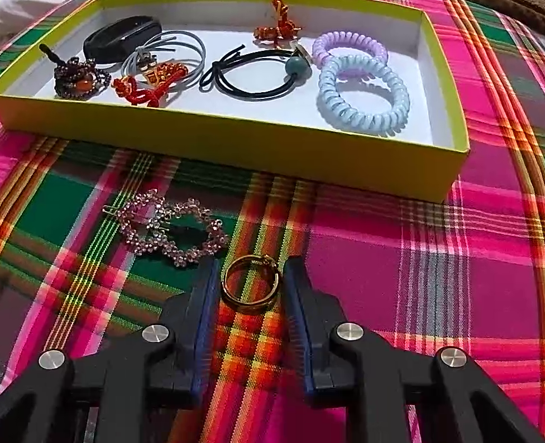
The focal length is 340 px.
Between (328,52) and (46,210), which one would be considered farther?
(328,52)

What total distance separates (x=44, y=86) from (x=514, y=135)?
1.100 feet

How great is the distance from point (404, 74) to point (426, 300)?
15.1 cm

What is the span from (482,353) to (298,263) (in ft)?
0.277

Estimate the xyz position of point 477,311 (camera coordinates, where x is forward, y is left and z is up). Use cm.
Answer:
(12.0, -8.4, -3.9)

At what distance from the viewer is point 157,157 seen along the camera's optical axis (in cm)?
16.5

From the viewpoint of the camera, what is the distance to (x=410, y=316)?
0.122 m

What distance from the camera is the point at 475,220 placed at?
142 millimetres

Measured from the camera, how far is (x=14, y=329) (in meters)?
0.113

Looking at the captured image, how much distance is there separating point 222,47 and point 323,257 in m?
0.168

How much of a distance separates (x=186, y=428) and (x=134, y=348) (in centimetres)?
4.8

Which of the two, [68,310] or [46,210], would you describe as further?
[46,210]

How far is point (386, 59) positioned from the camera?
0.200m

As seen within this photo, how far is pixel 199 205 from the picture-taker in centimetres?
13.6

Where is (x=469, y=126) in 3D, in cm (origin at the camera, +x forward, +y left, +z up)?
(17.5, -11.9, 5.3)

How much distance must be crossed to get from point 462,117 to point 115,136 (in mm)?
167

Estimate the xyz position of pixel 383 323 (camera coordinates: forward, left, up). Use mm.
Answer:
(121, -42, -39)

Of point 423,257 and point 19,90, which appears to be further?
point 19,90

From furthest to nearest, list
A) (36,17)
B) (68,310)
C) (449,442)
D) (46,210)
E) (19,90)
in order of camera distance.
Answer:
(36,17) > (19,90) > (46,210) > (68,310) > (449,442)

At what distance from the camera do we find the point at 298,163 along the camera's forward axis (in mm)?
147

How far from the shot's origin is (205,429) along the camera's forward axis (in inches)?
3.95

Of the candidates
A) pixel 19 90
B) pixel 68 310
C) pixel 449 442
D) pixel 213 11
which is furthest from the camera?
pixel 213 11

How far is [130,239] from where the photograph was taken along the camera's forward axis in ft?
0.450
